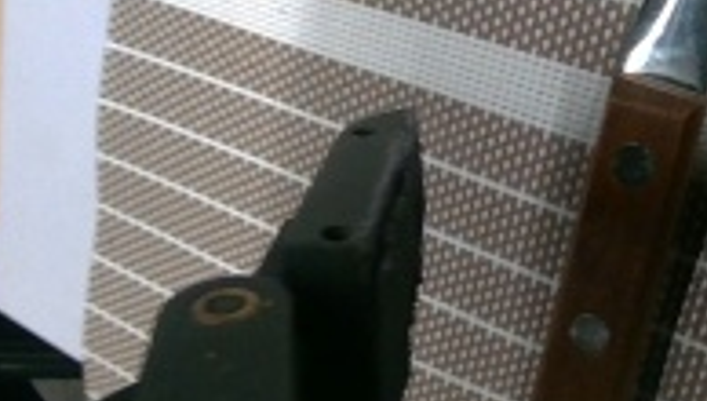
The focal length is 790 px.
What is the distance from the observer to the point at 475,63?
129 millimetres

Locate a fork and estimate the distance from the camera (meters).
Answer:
[625,271], 0.095 meters

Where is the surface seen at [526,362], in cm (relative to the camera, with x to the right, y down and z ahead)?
(3.0, 2.8, 13.7)

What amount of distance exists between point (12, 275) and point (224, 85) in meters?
0.092

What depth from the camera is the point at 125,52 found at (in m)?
0.178

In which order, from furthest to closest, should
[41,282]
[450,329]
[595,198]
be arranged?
[41,282] > [450,329] > [595,198]

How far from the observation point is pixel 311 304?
0.249 ft

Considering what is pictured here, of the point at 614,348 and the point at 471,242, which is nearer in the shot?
the point at 614,348

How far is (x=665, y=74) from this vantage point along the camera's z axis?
0.281ft

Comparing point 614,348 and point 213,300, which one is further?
point 614,348

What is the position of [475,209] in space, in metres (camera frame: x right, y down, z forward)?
(0.021, 0.002, 0.135)

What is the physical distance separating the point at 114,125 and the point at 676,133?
0.134 metres

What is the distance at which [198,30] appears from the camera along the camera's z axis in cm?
16.4

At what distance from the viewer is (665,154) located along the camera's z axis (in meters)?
0.086

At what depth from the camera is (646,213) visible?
0.089 meters

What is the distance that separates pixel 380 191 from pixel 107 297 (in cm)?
13.2

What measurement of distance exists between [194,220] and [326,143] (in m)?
0.041

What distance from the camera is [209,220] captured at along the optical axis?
0.174 meters
